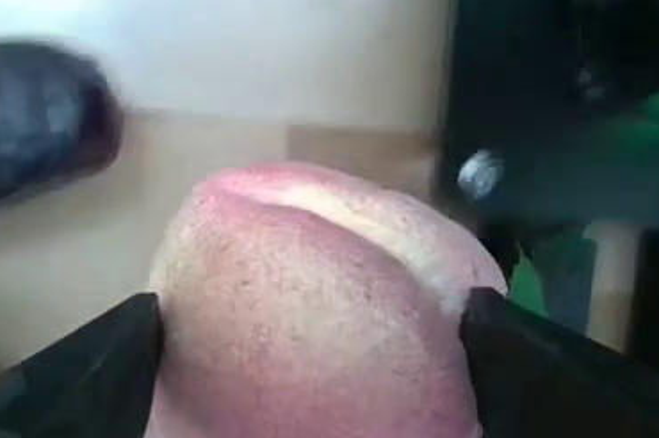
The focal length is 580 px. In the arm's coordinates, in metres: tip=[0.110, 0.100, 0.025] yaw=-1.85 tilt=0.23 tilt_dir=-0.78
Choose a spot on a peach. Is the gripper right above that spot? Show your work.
Peach: pixel (323, 340)
Going straight down, the gripper lands at: (306, 318)
Error right in the picture: about 0.000 m
Error up in the picture: about 0.001 m
Picture right, in the arm's axes = (cos(yaw), sin(yaw)) = (cos(-1.85), sin(-1.85)) = (-0.276, -0.961)
Picture up, in the arm's axes = (-sin(yaw), cos(yaw)) = (0.961, -0.276)
Move = error right * picture right + error up * picture up = 0.000 * (-0.276, -0.961) + 0.001 * (0.961, -0.276) = (0.001, 0.000) m
New position = tip + move = (0.110, 0.100) + (0.001, 0.000) = (0.111, 0.100) m
Length of the move = sqrt(0.001^2 + 0.000^2) = 0.001 m
Lined up (within 0.02 m)? 0.001 < 0.02, so yes
